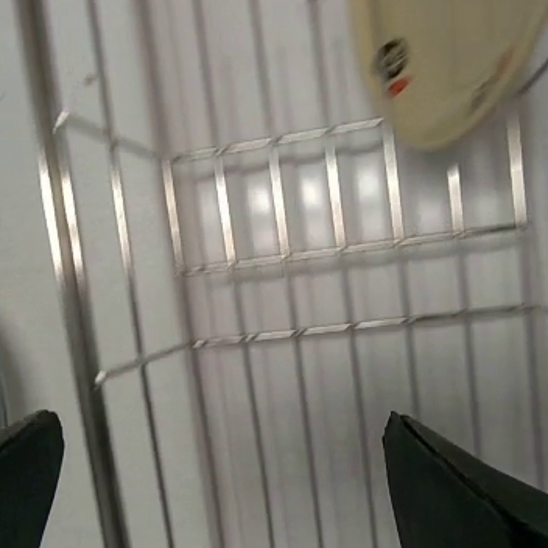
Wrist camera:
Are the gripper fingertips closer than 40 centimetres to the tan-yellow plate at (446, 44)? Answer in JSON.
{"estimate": true}
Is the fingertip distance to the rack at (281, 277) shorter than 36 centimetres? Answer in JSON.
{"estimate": true}
